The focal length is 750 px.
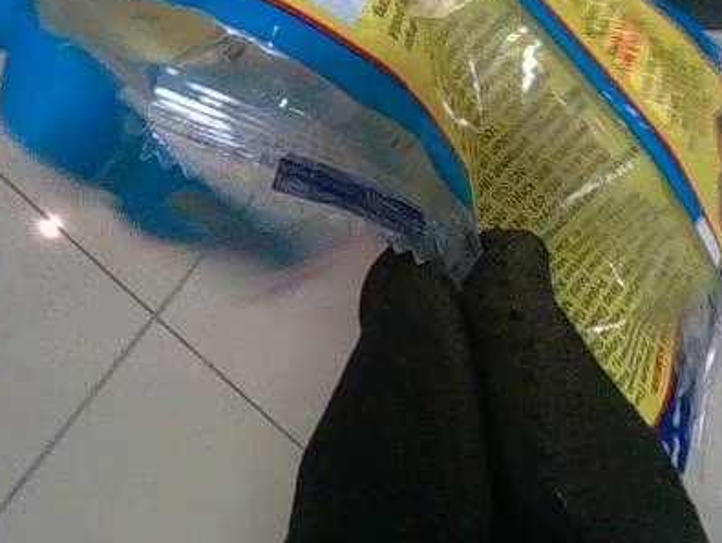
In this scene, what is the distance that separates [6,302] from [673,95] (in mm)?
692

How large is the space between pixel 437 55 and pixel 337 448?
0.073 m

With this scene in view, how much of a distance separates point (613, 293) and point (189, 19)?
7.9cm

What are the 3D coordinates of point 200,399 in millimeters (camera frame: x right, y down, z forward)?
(-139, 110, 665)

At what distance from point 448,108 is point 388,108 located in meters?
0.013

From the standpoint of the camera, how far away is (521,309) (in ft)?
0.253

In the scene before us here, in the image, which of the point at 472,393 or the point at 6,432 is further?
the point at 6,432

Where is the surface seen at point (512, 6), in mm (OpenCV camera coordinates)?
(26, -45, 123)

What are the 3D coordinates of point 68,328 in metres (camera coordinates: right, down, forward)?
(-0.264, 0.050, 0.693)

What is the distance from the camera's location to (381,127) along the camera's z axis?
0.109 metres

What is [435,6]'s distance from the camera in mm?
118

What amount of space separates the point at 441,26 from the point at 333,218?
0.038 m

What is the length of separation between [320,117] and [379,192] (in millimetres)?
13

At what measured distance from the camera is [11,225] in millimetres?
712

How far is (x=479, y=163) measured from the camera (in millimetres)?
118

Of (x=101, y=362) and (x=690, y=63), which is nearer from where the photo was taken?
(x=690, y=63)

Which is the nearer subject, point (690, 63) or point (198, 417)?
point (690, 63)

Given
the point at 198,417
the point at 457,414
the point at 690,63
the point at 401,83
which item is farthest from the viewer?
the point at 198,417

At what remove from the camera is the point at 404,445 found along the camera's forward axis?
0.205ft

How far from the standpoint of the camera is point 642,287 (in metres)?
0.126

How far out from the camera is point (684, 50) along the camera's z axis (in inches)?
5.56

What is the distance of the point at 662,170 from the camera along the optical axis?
5.03 inches

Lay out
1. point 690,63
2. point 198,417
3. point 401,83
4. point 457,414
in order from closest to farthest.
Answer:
point 457,414 < point 401,83 < point 690,63 < point 198,417
